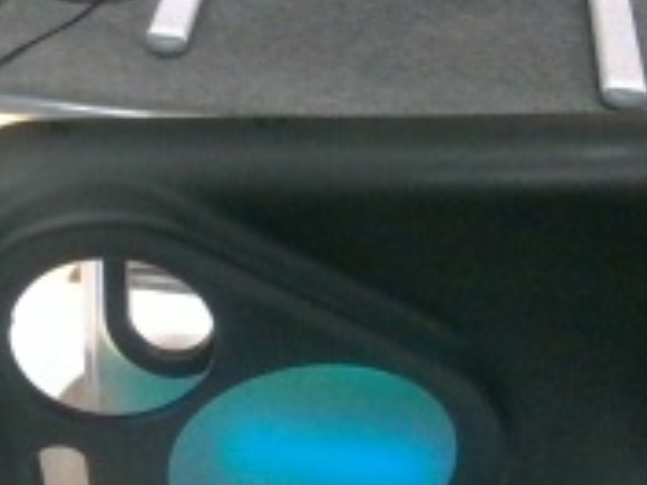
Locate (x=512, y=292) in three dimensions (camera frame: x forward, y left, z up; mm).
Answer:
(75, -17, -5)

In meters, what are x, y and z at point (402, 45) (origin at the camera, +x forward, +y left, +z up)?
(1.430, -0.132, 0.339)

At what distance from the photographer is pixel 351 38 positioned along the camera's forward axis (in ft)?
4.679

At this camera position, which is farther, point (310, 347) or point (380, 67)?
point (380, 67)

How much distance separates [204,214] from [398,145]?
1.8cm

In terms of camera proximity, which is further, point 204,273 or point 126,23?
point 126,23

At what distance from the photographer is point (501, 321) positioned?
0.076 meters

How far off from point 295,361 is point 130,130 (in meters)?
0.026

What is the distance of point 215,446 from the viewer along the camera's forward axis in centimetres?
8.0

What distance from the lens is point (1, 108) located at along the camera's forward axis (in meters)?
1.239

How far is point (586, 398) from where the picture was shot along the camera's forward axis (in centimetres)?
8.1

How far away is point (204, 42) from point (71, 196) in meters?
1.373

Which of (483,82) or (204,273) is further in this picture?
(483,82)

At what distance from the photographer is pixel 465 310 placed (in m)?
0.075

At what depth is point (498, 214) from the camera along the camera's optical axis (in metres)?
0.071

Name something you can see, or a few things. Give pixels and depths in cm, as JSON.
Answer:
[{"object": "black phone case", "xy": [417, 409], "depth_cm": 8.0}]

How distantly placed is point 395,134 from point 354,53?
1368 mm

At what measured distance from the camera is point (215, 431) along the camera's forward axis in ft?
0.259
